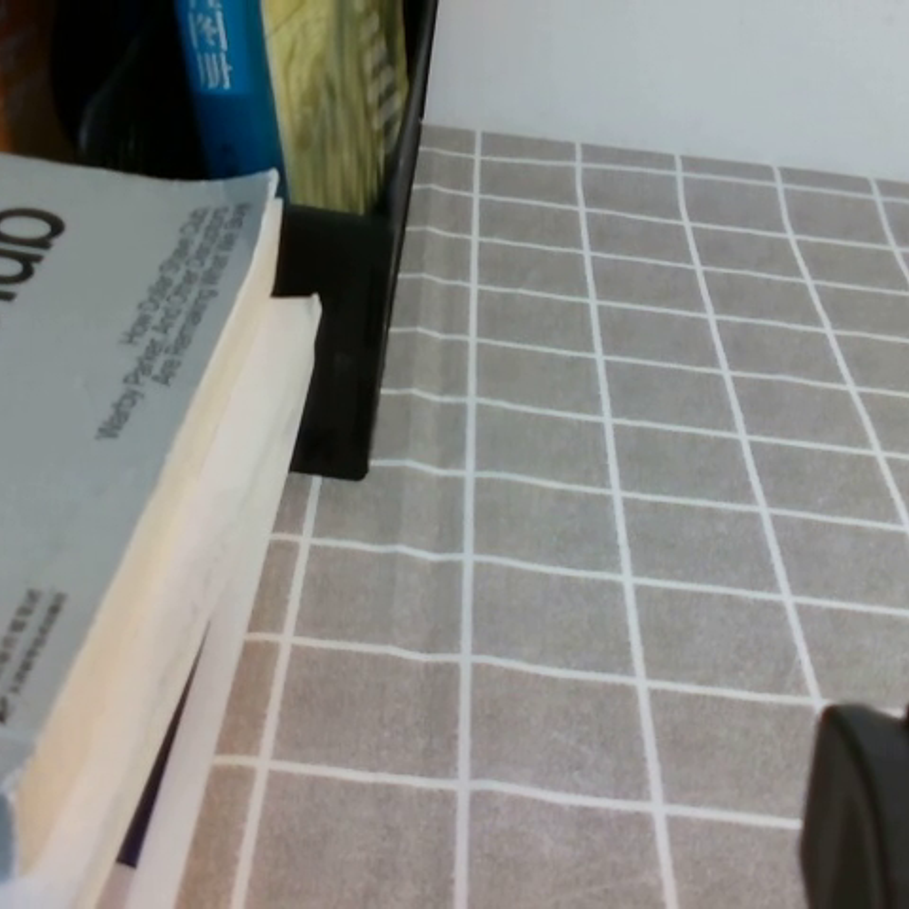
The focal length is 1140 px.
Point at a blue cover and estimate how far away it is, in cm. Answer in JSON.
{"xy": [222, 29], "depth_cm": 33.6}
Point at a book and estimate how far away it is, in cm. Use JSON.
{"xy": [50, 320], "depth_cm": 24.4}
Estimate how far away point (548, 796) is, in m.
0.288
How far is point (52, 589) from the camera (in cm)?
18.9
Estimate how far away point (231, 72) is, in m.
0.344
